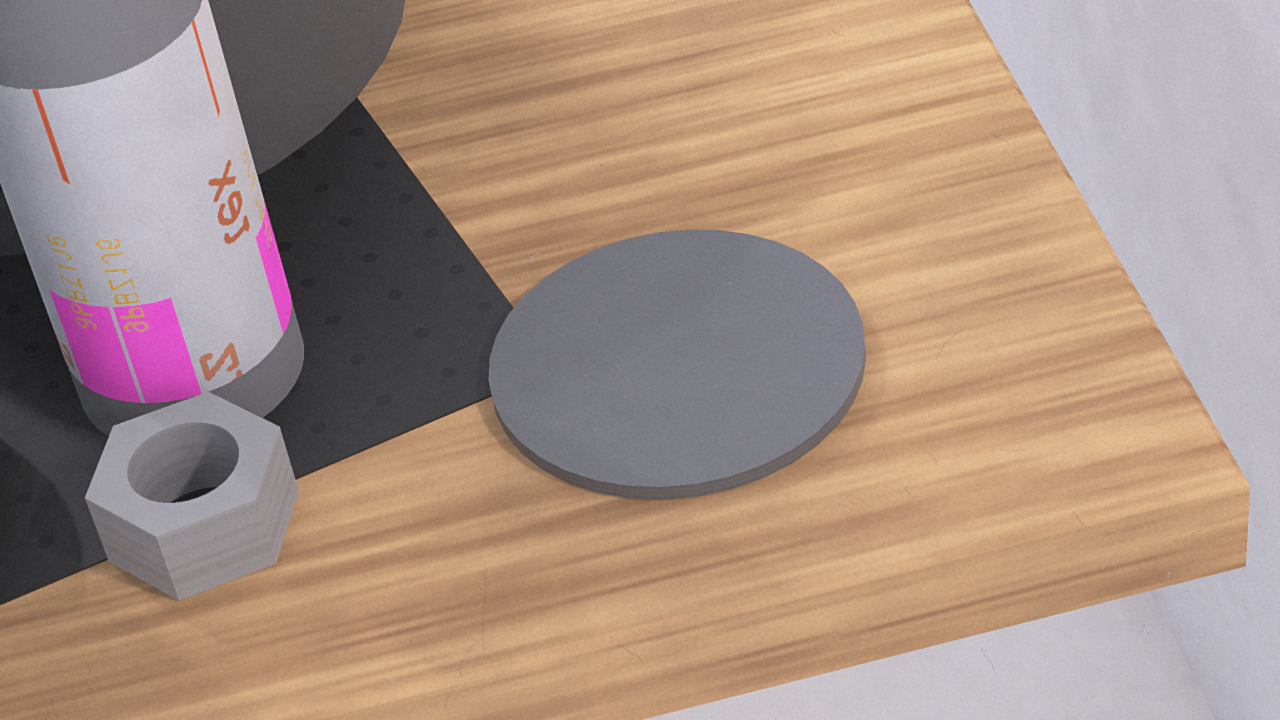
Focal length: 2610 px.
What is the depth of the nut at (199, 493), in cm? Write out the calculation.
True span ≈ 4.4 cm
Edges: (97, 530), (289, 461)
Apparent span = √((289 − 97)² + (530 − 461)²) = 204 px
Distance from the camera = focal length × true span / apparent span = 2610 × 4.4 / 204 = 56.3 cm
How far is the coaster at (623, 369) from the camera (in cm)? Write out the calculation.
True span ≈ 8.6 cm
Edges: (489, 382), (864, 346)
Apparent span = √((864 − 489)² + (382 − 346)²) = 377 px
Distance from the camera = focal length × true span / apparent span = 2610 × 8.6 / 377 = 59.5 cm
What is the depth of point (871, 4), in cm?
69.7
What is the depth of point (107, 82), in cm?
53.2
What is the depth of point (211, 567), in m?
0.562
